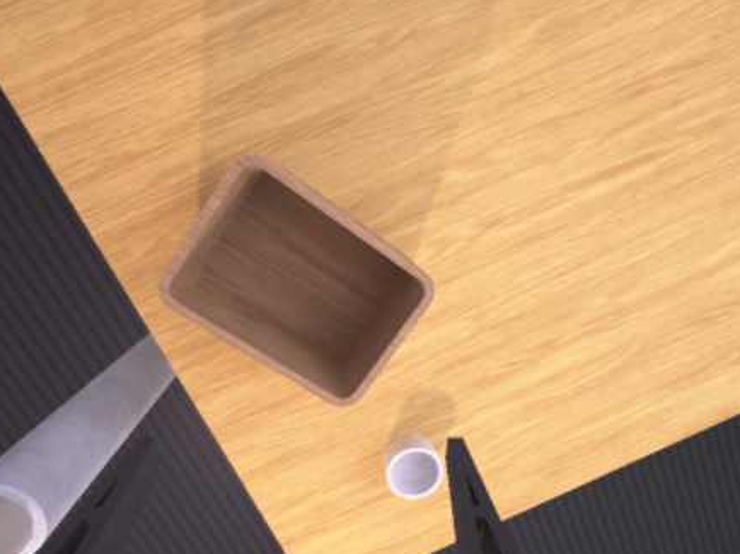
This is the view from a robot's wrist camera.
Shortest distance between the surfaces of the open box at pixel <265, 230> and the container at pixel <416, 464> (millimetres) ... 103
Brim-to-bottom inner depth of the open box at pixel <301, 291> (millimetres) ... 102
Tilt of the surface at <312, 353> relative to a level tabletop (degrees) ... 90
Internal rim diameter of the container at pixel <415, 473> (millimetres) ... 50
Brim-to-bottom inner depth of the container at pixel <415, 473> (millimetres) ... 25
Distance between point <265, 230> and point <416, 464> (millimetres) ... 285
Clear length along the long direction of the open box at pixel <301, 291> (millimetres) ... 155
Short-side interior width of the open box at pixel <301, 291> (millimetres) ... 111
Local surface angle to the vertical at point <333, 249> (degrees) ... 90
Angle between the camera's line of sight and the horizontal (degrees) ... 79
